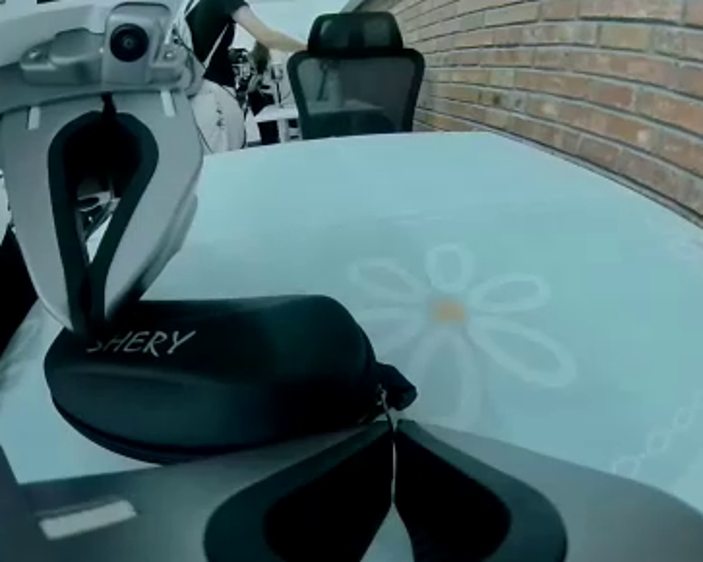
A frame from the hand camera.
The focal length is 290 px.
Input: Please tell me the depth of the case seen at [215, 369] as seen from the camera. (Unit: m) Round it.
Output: 0.09
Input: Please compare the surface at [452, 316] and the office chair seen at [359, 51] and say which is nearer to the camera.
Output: surface at [452, 316]
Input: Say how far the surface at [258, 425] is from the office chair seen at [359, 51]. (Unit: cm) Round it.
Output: 125
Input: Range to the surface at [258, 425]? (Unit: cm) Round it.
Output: 10
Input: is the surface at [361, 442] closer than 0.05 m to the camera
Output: no
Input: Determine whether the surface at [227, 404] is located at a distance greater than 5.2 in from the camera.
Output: no
